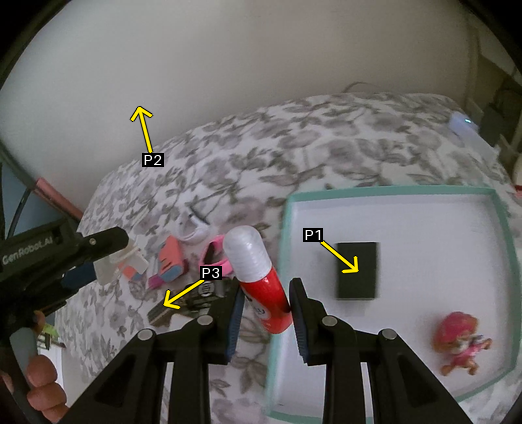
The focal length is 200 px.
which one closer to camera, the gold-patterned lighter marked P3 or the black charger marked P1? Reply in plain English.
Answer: Between the gold-patterned lighter marked P3 and the black charger marked P1, the one that comes first in depth is the black charger.
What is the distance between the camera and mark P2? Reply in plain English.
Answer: The depth of mark P2 is 17.0 inches.
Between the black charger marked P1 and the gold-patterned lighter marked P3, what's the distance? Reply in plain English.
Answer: The black charger marked P1 and the gold-patterned lighter marked P3 sit about 8.6 inches from each other.
